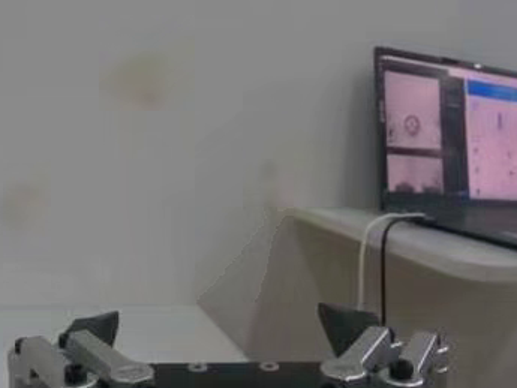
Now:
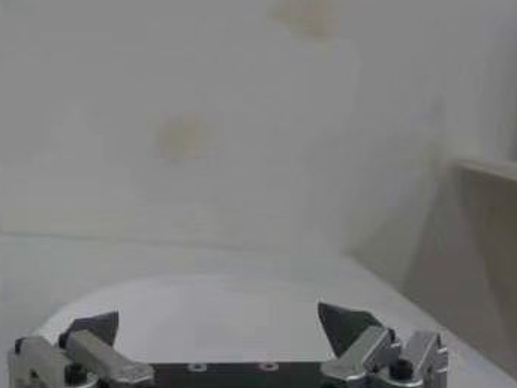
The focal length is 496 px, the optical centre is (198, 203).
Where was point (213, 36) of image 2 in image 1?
[48, 105]
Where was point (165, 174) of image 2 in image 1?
[6, 240]
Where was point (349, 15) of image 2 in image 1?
[180, 83]
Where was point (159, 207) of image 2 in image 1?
[2, 273]
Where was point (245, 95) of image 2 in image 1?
[83, 159]
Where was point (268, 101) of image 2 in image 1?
[107, 164]
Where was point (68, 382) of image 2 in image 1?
on the gripper
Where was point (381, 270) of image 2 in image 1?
[229, 316]
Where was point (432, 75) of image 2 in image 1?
[261, 134]
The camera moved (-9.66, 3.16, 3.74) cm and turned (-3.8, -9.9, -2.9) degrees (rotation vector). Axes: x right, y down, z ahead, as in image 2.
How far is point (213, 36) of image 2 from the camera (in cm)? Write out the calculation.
Match in image 1: (48, 105)
Lens distortion: small
With the camera's turn undone = (48, 105) rotated by (3.8, 9.9, 2.9) degrees = (142, 69)
Parallax in x = 142 - 213 = -71 px
Pixels from centre = 142 - 198 = -56 px
Depth = (focal length × move right - pixels from centre × move ahead) / parallax = (496 × (-9.66) - (-56) × 3.74) / (-71) = (-4791.36 - (-209.44)) / (-71) = -4581.92 / (-71) = 64.5 cm
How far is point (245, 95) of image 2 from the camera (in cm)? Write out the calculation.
Match in image 1: (83, 159)
Lens distortion: small
With the camera's turn undone = (83, 159) rotated by (3.8, 9.9, 2.9) degrees = (173, 123)
Parallax in x = 173 - 245 = -72 px
Pixels from centre = 173 - 198 = -25 px
Depth = (focal length × move right - pixels from centre × move ahead) / parallax = (496 × (-9.66) - (-25) × 3.74) / (-72) = (-4791.36 - (-93.5)) / (-72) = -4697.86 / (-72) = 65.2 cm
